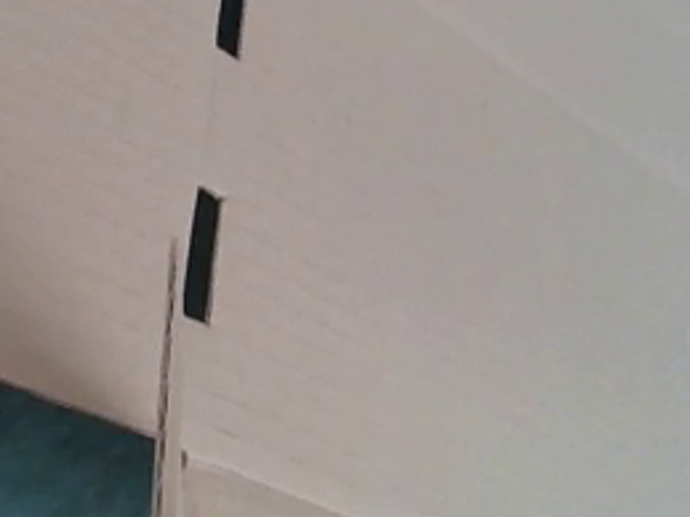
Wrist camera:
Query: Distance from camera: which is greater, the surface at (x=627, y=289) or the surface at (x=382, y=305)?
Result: The surface at (x=627, y=289).
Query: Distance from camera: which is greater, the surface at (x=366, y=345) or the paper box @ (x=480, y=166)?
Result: The paper box @ (x=480, y=166).
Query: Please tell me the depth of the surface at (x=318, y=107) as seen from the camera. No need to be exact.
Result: ~19 centimetres.
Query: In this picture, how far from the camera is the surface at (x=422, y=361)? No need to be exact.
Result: ~19 centimetres.
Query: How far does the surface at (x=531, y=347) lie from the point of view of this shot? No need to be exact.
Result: ~21 centimetres.
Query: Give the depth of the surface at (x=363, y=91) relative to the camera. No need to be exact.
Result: ~20 centimetres.
